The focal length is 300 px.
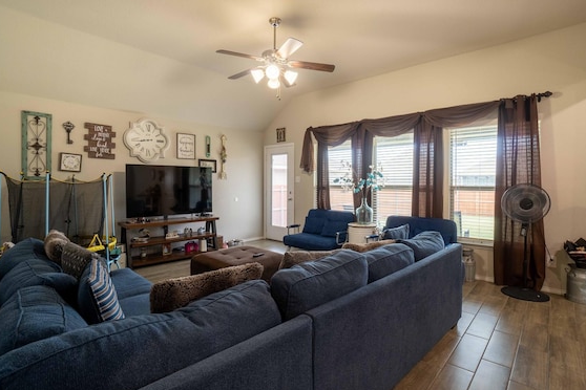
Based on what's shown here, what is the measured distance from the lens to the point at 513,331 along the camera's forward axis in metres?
2.50

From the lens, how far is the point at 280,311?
130cm

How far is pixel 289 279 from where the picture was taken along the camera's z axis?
52.0 inches

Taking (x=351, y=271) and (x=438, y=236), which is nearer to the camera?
(x=351, y=271)

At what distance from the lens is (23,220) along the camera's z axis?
370 centimetres

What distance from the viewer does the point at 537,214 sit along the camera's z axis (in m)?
3.14

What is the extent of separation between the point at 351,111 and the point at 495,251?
3.01 metres

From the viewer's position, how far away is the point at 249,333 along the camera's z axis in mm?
1106

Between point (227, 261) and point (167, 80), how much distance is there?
121 inches

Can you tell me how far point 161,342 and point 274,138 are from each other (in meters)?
5.75

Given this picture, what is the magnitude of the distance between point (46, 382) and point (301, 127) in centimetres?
550

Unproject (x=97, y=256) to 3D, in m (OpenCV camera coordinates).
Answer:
(-1.12, 0.35, 1.72)

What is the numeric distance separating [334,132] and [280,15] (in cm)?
245

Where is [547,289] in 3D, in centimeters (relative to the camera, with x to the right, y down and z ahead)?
(299, 111, 342)

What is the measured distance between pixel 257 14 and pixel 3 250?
3400 millimetres

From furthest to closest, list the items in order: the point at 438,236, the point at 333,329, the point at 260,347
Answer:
1. the point at 438,236
2. the point at 333,329
3. the point at 260,347

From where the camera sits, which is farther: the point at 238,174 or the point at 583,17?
the point at 238,174

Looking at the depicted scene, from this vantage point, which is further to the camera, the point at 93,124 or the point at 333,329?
the point at 93,124

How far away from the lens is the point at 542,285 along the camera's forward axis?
11.2 ft

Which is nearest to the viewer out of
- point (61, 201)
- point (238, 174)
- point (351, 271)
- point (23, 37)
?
point (351, 271)

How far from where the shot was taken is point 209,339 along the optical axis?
995mm

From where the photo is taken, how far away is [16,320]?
924mm

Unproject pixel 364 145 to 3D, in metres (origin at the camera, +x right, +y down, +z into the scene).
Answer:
(1.19, -0.82, 4.83)
